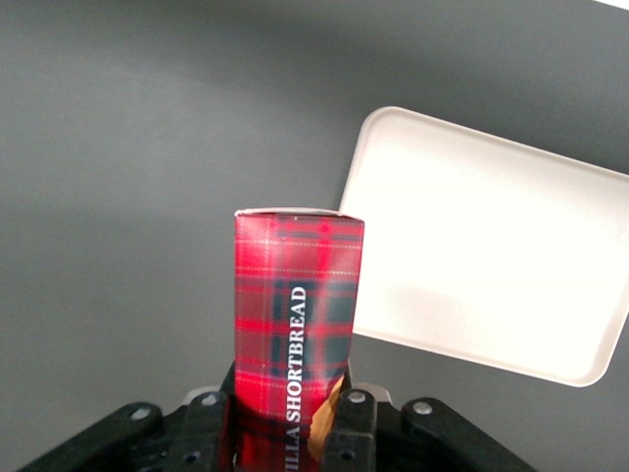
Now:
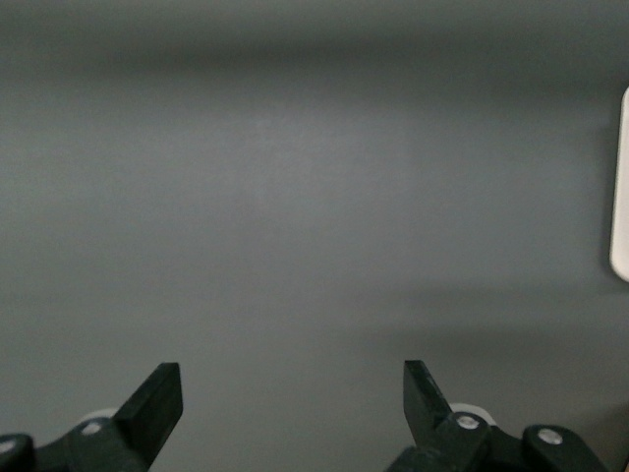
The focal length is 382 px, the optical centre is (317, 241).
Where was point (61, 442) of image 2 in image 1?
on the gripper
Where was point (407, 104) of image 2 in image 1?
[129, 59]
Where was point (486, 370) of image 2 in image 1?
[164, 393]
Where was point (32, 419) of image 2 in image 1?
out of view
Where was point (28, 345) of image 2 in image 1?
out of view
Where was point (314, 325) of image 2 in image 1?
out of view
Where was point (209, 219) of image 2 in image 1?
out of view
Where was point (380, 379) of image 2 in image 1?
[37, 382]
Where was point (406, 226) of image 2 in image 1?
[100, 207]
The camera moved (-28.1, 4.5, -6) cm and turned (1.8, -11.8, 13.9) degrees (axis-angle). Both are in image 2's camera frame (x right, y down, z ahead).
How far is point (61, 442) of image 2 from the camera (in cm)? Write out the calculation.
Match in image 1: it moves with the camera, so can't triangulate
Estimated depth ≈ 10.2 cm
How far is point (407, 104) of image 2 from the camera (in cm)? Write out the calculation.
Match in image 1: (129, 59)
Lens distortion: small
Corrected for the turn = (129, 59) rotated by (-1.8, 11.8, -13.9) degrees = (188, 124)
Parallax in x = 188 − 407 = -219 px
Pixels from centre = 188 − 317 = -129 px
Depth = (focal length × move right − pixels from centre × move ahead) / parallax = (382 × (-28.1) − (-129) × (-6)) / (-219) = (-10734.2 − 774) / (-219) = -11508.2 / (-219) = 52.5 cm
